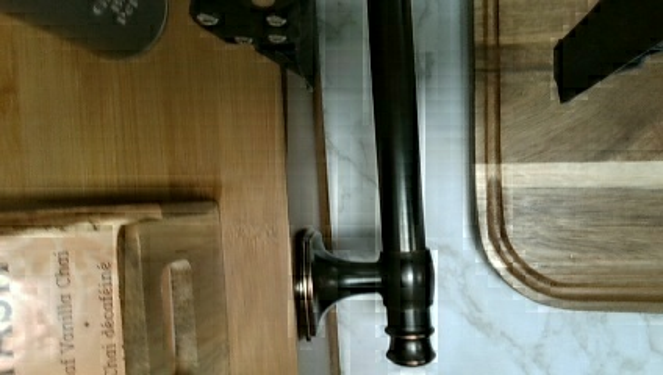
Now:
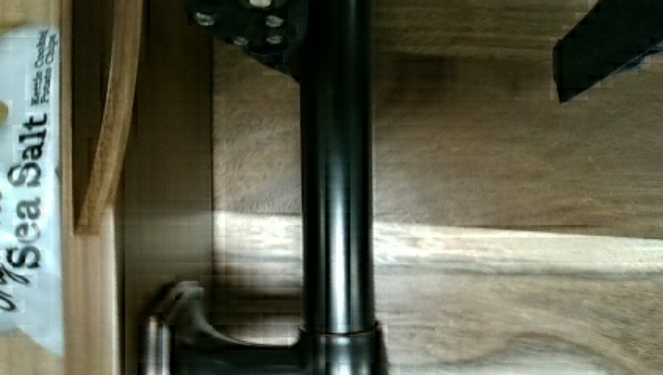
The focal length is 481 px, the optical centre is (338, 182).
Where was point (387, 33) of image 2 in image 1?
out of view
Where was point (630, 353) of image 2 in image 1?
out of view
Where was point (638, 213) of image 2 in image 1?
out of view
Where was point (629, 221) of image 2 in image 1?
out of view
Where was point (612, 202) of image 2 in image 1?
out of view
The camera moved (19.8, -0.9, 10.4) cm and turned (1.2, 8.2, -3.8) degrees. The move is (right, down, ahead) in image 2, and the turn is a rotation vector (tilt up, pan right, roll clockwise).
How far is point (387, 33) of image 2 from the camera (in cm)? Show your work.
Match in image 1: out of view, so can't triangulate
Estimated depth ≈ 20.7 cm
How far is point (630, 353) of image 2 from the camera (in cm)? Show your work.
Match in image 1: out of view, so can't triangulate
Estimated depth ≈ 21.1 cm
